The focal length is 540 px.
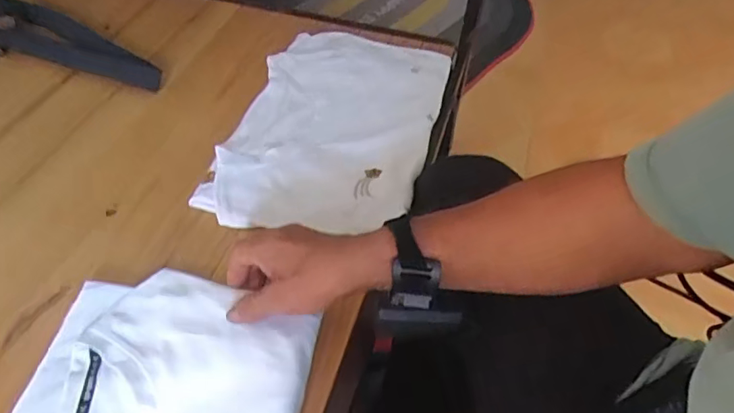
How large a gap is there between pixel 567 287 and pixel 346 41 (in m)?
0.50

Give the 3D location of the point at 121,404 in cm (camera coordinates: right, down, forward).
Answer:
(-19.6, 15.8, 42.6)

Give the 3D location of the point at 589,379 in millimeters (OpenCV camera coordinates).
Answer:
(181, 141, 443)

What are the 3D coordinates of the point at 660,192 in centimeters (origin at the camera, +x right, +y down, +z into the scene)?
(18.1, -0.9, 33.7)

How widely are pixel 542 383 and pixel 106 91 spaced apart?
597mm

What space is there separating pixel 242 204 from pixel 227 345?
174mm

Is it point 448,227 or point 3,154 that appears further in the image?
point 3,154

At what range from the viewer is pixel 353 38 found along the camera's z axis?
2.540 feet

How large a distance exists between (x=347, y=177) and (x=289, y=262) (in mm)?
194

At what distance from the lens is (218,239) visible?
21.73 inches

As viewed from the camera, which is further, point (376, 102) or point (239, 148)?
point (376, 102)

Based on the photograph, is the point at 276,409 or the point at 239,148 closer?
the point at 276,409

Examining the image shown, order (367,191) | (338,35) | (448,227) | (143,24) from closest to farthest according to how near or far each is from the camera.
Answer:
(448,227) → (367,191) → (338,35) → (143,24)

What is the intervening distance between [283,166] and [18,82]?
0.38 meters

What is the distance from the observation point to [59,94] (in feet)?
2.17

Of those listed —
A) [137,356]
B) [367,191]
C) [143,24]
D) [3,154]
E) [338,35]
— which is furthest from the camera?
[143,24]

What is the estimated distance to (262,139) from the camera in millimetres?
640

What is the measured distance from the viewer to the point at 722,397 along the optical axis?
277mm

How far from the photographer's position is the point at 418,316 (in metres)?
0.43

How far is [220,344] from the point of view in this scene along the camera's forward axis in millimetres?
450

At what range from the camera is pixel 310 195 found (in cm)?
59.5

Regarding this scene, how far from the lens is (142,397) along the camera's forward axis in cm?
42.6

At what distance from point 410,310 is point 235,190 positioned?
0.836 feet
